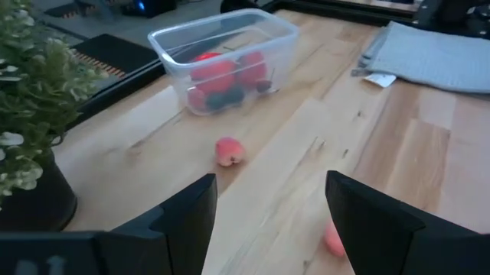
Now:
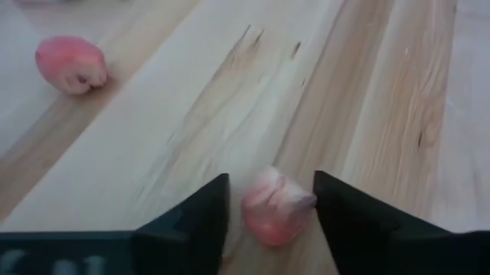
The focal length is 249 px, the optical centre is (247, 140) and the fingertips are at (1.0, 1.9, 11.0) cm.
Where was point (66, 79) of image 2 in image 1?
[227, 158]
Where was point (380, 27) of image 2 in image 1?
[398, 143]
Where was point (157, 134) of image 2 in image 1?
[267, 192]
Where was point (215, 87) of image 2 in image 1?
[299, 171]
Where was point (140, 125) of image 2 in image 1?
[258, 186]
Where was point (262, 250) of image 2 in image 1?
[328, 260]
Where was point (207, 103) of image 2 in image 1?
[295, 179]
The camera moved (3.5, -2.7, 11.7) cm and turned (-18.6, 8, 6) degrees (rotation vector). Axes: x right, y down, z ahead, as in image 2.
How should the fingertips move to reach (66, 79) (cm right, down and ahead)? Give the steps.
In image 1: (227, 158)
Lens distortion: small
Corrected for the turn = (227, 158) rotated by (18.6, -8, -6) degrees = (188, 79)
Parallax in x = 188 − 66 = 122 px
Pixels from centre = 188 − 247 = -59 px
Depth = (focal length × move right − pixels from centre × move ahead) / parallax = (249 × 3.5 − (-59) × 11.7) / 122 = (871.5 − (-690.3)) / 122 = 1561.8 / 122 = 12.8 cm
Right of the camera = (x − centre x) × depth / focal length = (66 − 247) × 12.8 / 249 = -9.3 cm
Down from the camera = (y − centre y) × depth / focal length = (79 − 140) × 12.8 / 249 = -3.1 cm
Offset = (right, down, depth) − fingertips = (-9.3, -3.1, 12.8) − (1.0, 1.9, 11.0) = (-10.3, -5.0, 1.8) cm
If I closed now, would that point be between the fingertips? no
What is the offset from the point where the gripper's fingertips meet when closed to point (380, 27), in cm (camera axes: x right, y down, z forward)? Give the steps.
In image 1: (398, 143)
Lens distortion: small
Corrected for the turn = (398, 143) rotated by (18.6, -8, -6) degrees = (356, 48)
Parallax in x = 356 − 380 = -24 px
Pixels from centre = 356 − 247 = 109 px
Depth = (focal length × move right − pixels from centre × move ahead) / parallax = (249 × 3.5 − 109 × 11.7) / (-24) = (871.5 − 1275.3) / (-24) = -403.8 / (-24) = 16.8 cm
Right of the camera = (x − centre x) × depth / focal length = (380 − 247) × 16.8 / 249 = 9.0 cm
Down from the camera = (y − centre y) × depth / focal length = (27 − 140) × 16.8 / 249 = -7.6 cm
Offset = (right, down, depth) − fingertips = (9.0, -7.6, 16.8) − (1.0, 1.9, 11.0) = (8.0, -9.5, 5.8) cm
If I closed now, would that point be between the fingertips? no
